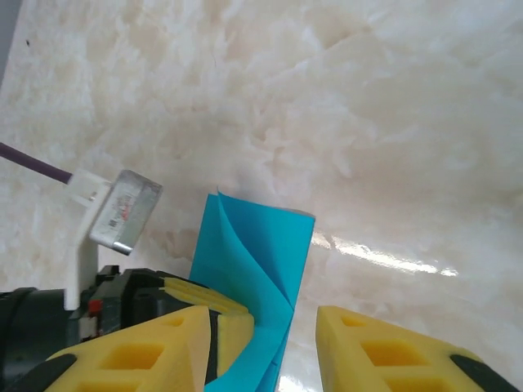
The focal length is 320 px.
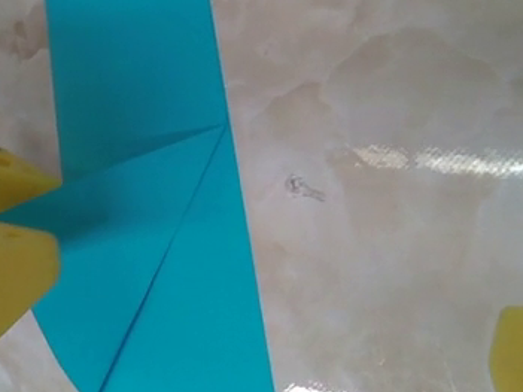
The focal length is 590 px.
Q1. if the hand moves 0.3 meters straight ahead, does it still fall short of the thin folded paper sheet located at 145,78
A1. No.

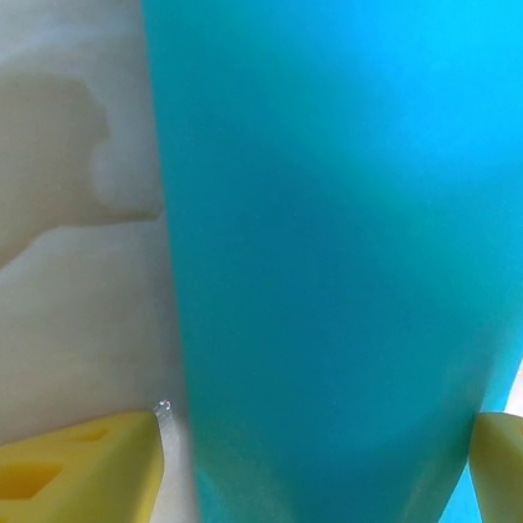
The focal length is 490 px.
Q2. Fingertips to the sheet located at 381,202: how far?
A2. ~0.048 meters.

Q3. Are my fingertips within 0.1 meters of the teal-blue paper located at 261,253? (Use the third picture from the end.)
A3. No.

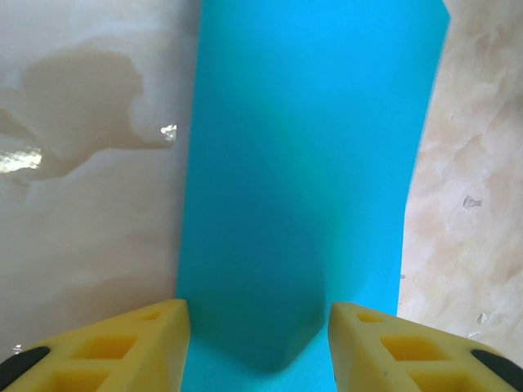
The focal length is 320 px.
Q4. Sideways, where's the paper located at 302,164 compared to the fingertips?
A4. Right 0.014 meters.

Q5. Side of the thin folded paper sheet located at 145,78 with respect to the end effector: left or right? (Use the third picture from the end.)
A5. Left.

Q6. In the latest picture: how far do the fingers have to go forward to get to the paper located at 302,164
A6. ~0.028 meters.

